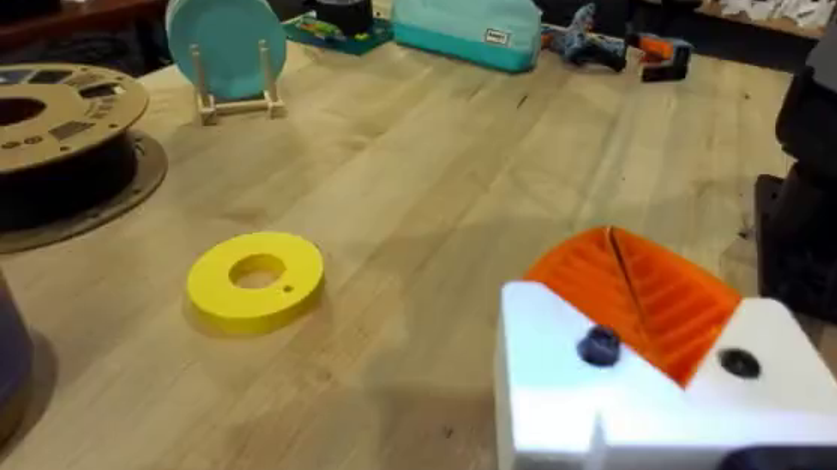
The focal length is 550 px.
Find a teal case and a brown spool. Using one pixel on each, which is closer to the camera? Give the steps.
Teal case: pixel (468, 15), depth: about 76.6 cm
Brown spool: pixel (60, 137), depth: about 40.5 cm
Depths: 40.5 < 76.6
Closer to the camera: brown spool
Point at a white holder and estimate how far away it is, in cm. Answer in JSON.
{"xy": [274, 104], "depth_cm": 59.6}
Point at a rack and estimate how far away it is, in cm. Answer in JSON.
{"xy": [241, 110], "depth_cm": 59.9}
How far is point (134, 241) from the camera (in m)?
0.420
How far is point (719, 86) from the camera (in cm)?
79.1
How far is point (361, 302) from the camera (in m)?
0.386
